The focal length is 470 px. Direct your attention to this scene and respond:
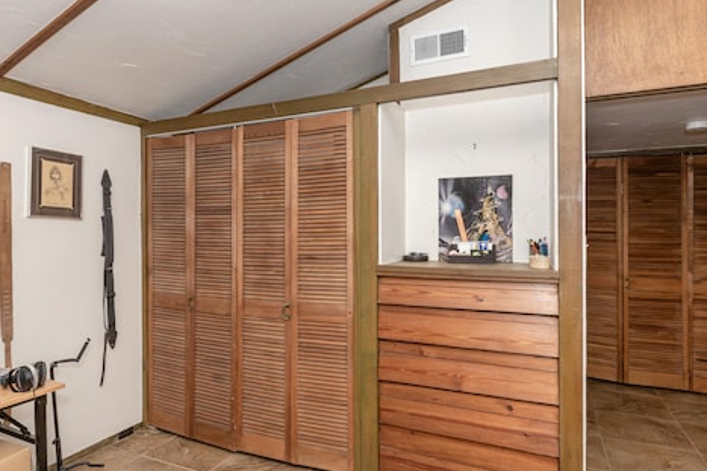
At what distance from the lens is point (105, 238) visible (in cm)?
296

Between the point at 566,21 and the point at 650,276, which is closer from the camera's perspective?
the point at 566,21

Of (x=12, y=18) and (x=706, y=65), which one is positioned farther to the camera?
(x=706, y=65)

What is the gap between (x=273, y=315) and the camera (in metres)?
2.84

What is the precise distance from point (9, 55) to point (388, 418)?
2.73 m

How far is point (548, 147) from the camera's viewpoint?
2743 mm

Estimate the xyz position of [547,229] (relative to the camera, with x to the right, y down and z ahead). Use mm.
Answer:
(1064, -27, 2751)

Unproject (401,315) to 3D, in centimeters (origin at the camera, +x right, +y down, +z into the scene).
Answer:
(26, 44, 258)

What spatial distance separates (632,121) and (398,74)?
5.61 feet

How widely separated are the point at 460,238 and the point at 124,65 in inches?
87.0

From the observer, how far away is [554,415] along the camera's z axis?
7.54 ft

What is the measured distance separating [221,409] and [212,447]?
0.29m

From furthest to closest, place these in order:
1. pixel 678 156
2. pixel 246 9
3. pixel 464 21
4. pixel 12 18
1. pixel 678 156
2. pixel 464 21
3. pixel 246 9
4. pixel 12 18

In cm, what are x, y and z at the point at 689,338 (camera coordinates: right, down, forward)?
(303, 95, 457)

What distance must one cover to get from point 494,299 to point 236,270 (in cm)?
153

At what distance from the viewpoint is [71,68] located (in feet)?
8.29

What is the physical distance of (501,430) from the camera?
7.79 ft

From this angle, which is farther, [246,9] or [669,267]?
[669,267]

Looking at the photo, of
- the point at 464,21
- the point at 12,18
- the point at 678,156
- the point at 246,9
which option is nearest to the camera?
the point at 12,18

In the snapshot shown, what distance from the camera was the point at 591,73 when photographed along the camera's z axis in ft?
9.37

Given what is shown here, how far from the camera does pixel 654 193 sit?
468cm

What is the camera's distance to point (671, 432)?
3.65 m

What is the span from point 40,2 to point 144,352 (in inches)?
88.8
